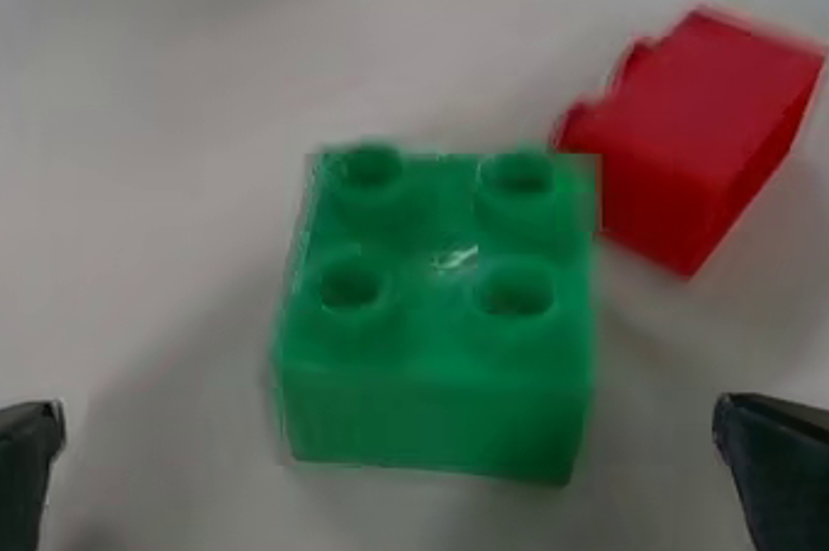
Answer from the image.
**Question:** Sliding the red block at 693,127 straight sideways in the image until it meets the green block at 435,337, which direction would it travel: right or left?
**Answer:** left

**Question:** Scanning the photo from the right edge inward, does the red block at 693,127 show up earlier than the green block at 435,337?
**Answer:** yes

